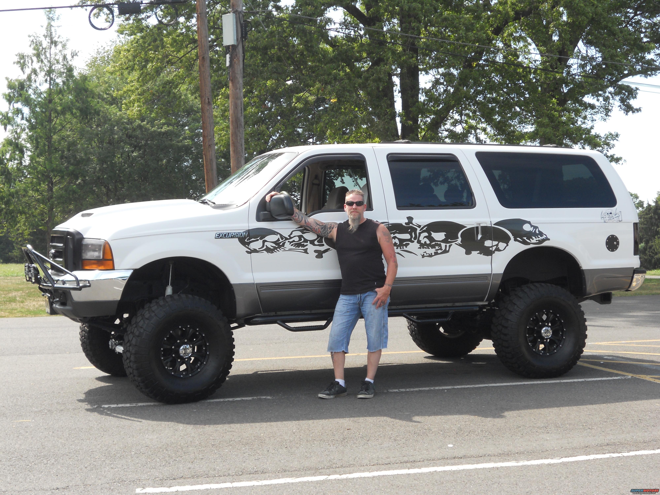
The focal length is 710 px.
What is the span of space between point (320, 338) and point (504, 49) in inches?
601

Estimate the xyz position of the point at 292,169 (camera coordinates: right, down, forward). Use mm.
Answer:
(-361, -743, 6812)

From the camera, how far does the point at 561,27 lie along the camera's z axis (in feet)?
72.8

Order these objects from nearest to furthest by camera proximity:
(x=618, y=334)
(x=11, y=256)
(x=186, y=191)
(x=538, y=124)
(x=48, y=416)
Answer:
(x=48, y=416) < (x=618, y=334) < (x=538, y=124) < (x=186, y=191) < (x=11, y=256)

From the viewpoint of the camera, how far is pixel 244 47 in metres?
20.9

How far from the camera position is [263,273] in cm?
658

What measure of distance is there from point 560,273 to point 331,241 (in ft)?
9.34

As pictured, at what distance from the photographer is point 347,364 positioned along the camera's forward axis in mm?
8594

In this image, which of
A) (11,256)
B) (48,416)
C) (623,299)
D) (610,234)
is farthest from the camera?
(11,256)

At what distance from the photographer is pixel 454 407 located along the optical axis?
6.30 meters

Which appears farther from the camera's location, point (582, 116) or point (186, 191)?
point (186, 191)

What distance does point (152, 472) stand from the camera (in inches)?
180

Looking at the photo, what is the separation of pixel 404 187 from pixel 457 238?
0.74m

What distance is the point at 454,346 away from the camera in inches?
353

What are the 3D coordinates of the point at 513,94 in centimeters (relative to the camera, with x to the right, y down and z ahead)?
(594, -494, 2308)

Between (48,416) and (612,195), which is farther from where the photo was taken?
(612,195)

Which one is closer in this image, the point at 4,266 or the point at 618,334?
the point at 618,334

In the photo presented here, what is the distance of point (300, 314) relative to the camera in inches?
272

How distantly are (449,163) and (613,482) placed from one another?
151 inches

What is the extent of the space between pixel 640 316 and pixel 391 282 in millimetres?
9215

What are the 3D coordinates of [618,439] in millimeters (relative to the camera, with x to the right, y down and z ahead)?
(2135, 1418, 5262)

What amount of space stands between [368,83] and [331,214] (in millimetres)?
16314

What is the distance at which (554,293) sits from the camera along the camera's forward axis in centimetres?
744
